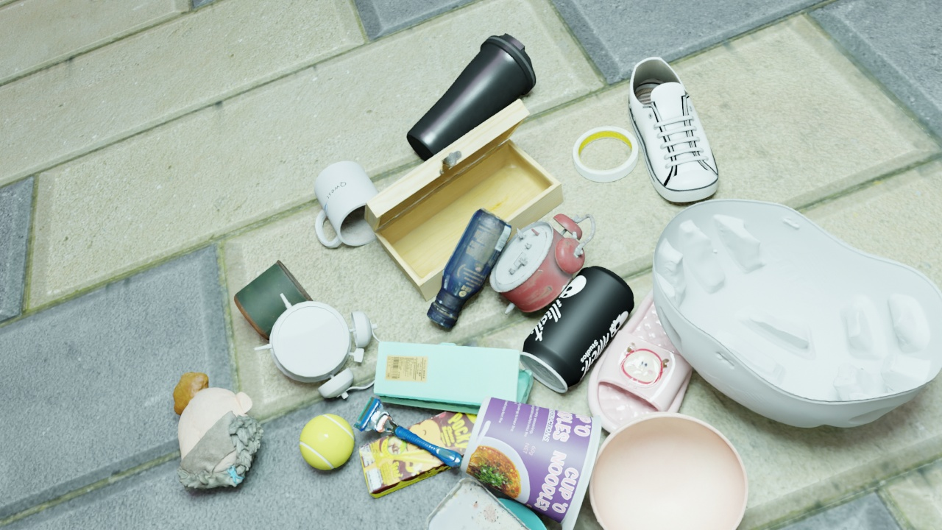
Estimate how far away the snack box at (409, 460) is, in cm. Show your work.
Opposite edges: (361, 464), (475, 419)
Actual span across the view ≈ 14.7 cm
Span in pixels = √((475 − 361)² + (464 − 419)²) = 123 px
Focal length ≈ 680 px
Depth = focal length × actual span / span in pixels = 680 × 14.7 / 123 = 81.3 cm
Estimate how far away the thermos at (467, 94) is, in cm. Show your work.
Opposite edges: (406, 139), (530, 59)
Actual span across the view ≈ 23.1 cm
Span in pixels = √((530 − 406)² + (139 − 59)²) = 148 px
Depth = focal length × actual span / span in pixels = 680 × 23.1 / 148 = 106.1 cm
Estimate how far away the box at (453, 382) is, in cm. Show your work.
Opposite edges: (375, 370), (532, 384)
Actual span across the view ≈ 18.7 cm
Span in pixels = √((532 − 375)² + (384 − 370)²) = 158 px
Depth = focal length × actual span / span in pixels = 680 × 18.7 / 158 = 80.5 cm
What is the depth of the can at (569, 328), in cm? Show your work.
Opposite edges: (616, 274), (537, 380)
Actual span across the view ≈ 16.0 cm
Span in pixels = √((616 − 537)² + (380 − 274)²) = 132 px
Depth = focal length × actual span / span in pixels = 680 × 16.0 / 132 = 82.4 cm
